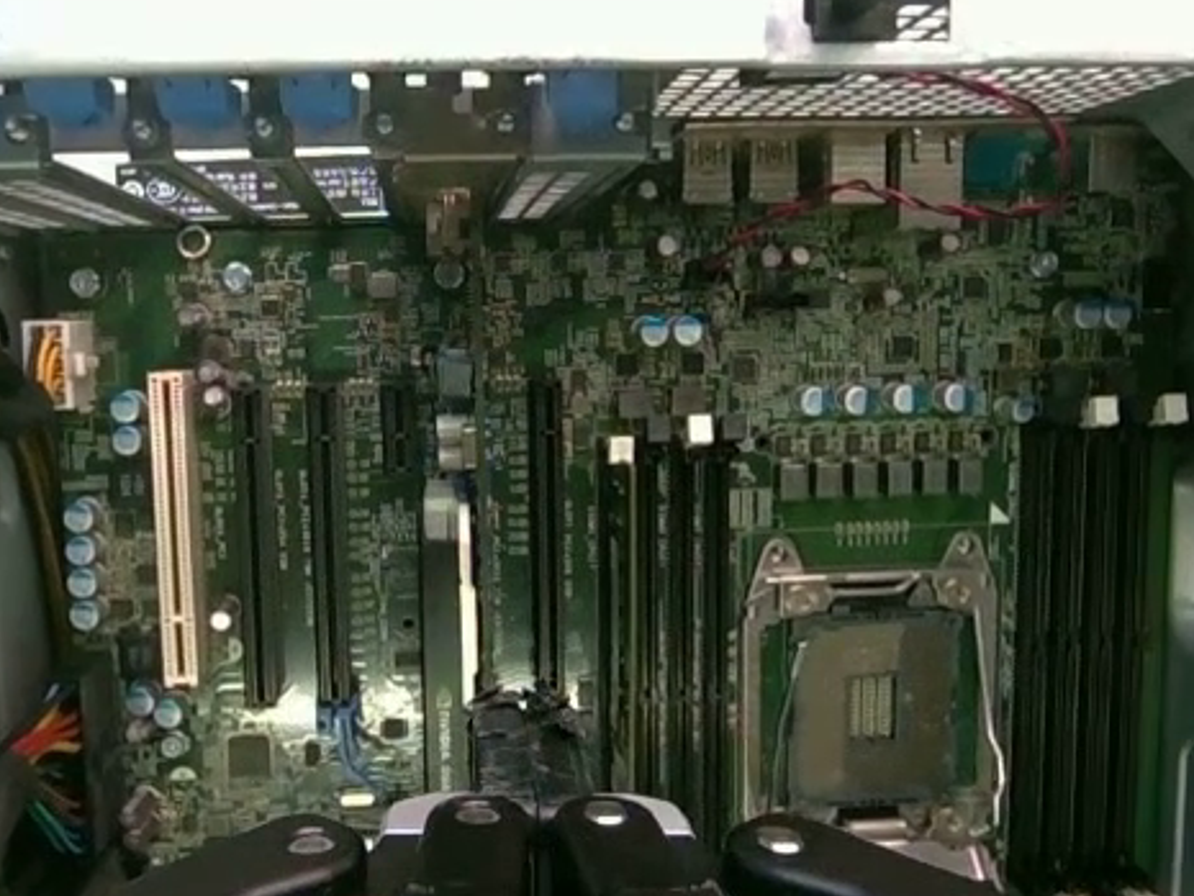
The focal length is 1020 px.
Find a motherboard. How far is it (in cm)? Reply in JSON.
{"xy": [666, 463], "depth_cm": 28.4}
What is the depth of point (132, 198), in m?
0.221
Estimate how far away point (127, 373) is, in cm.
27.9
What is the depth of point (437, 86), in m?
0.170
